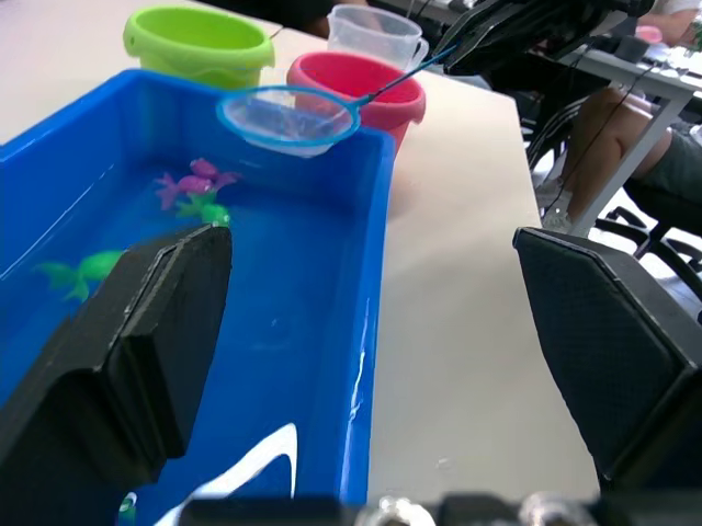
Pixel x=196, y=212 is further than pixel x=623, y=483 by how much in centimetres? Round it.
23 centimetres.

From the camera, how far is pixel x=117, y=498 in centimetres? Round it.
6 centimetres.

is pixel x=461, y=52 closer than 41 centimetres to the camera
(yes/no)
Yes.

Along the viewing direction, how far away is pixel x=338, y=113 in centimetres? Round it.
28 centimetres.

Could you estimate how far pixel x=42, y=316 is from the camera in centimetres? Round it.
22 centimetres.

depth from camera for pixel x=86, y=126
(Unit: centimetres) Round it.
26 centimetres.

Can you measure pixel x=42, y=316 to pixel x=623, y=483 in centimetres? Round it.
25 centimetres.

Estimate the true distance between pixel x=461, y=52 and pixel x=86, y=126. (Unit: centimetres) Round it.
22 centimetres.

